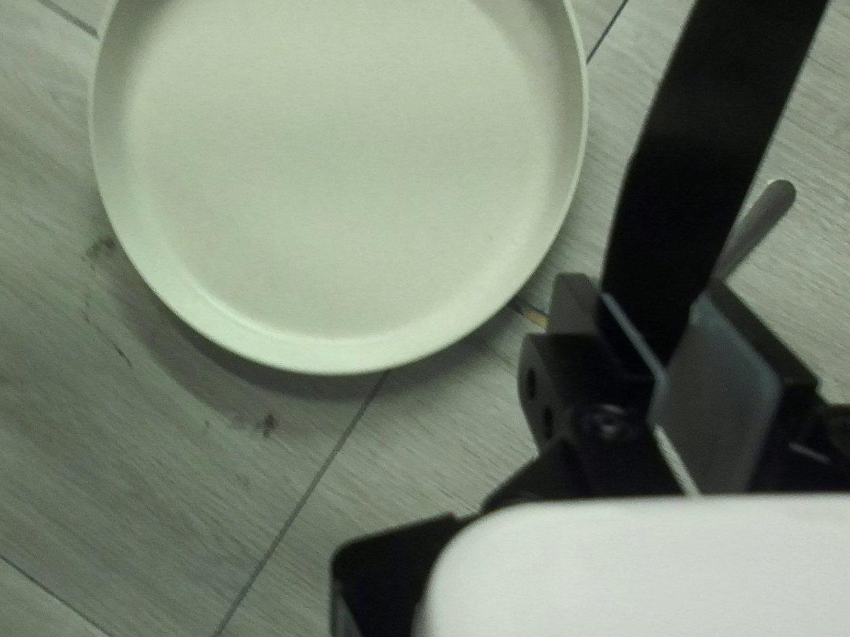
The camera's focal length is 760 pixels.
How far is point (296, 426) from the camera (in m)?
0.437
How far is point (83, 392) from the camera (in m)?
0.464
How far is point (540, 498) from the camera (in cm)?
10.6
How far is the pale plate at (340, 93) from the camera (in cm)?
39.6
